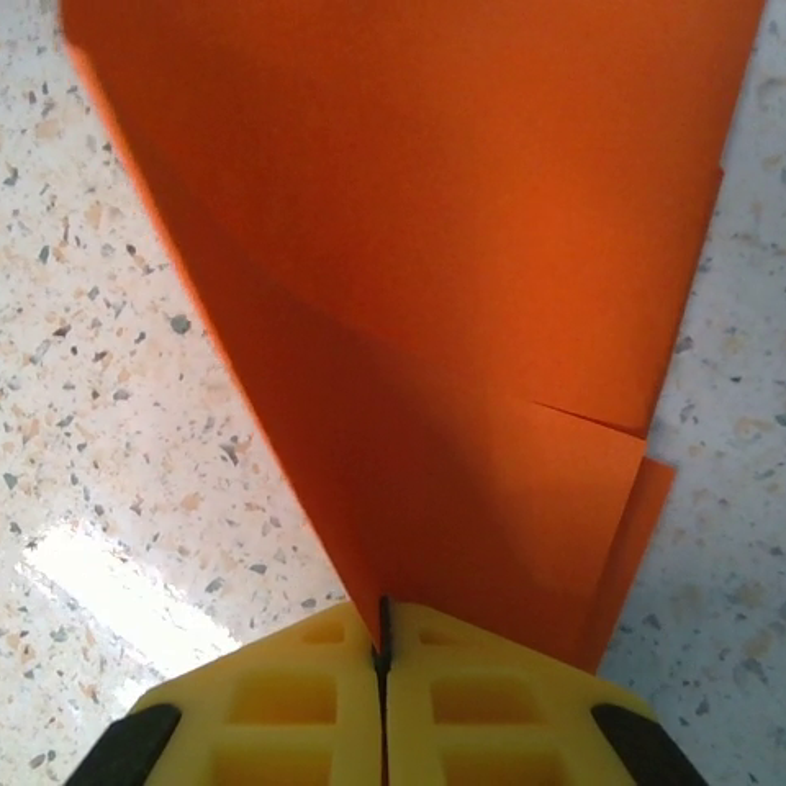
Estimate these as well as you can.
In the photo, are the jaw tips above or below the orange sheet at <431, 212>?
Below
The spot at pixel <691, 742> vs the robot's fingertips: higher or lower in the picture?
Lower
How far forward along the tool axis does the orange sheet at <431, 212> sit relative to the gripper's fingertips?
About 0.035 m
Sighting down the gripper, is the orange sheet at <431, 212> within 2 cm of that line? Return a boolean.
False
